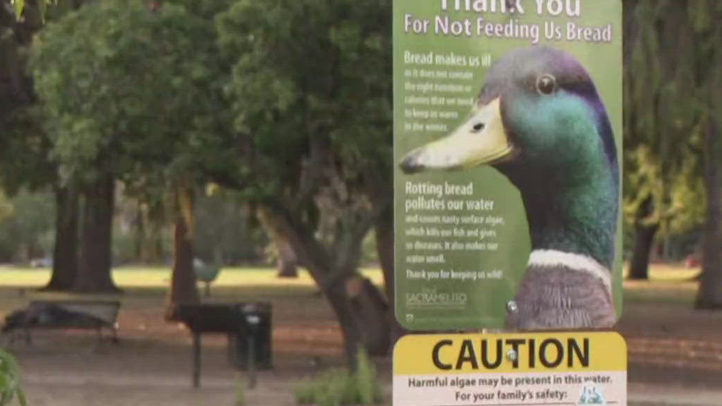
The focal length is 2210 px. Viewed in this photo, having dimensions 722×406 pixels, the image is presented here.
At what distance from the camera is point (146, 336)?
37.1m

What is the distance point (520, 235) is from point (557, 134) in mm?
224

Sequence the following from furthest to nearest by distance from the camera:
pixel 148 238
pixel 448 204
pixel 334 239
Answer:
1. pixel 148 238
2. pixel 334 239
3. pixel 448 204

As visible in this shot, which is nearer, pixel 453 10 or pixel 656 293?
pixel 453 10

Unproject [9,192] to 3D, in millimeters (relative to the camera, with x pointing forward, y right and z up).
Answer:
(51316, -8086, 234)

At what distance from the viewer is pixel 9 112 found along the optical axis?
3484 cm

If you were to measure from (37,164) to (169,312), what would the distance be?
387 cm

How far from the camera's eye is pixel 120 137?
1012 inches

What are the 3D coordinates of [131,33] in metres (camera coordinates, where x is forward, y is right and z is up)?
(25.39, -2.62, 1.94)

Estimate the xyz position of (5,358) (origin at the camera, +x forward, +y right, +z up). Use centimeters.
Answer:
(546, -87, -38)

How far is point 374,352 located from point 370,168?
14.9 feet

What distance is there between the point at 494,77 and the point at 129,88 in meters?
21.3

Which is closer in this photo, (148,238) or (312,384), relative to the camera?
(312,384)

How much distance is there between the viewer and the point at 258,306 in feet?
89.2

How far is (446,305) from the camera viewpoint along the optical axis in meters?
4.27

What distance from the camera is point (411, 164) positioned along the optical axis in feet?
14.0

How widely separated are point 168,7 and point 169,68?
0.73m

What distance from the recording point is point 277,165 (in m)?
25.4

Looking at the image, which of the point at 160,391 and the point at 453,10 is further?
the point at 160,391

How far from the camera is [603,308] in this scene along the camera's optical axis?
174 inches

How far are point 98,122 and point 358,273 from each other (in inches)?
192

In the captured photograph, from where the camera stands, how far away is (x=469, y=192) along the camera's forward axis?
14.0ft

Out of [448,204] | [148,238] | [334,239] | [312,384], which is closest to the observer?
[448,204]
